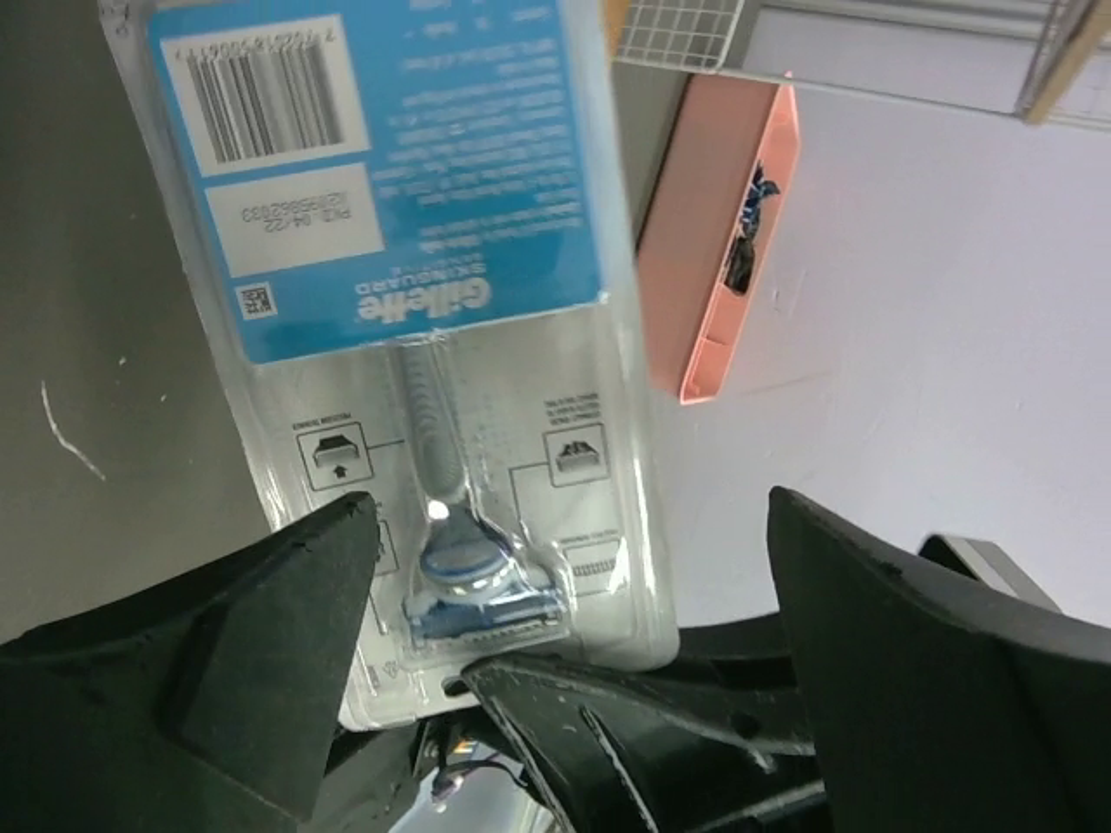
> Placing a thin print of this photo face up on a lightbox and looking down, which side would the blister pack appear on: right or left?
A) left B) right
A
> To push the blister pack off the nearer of the photo's left and right edges, which side of it do I poke, left or right?
A) right B) left
A
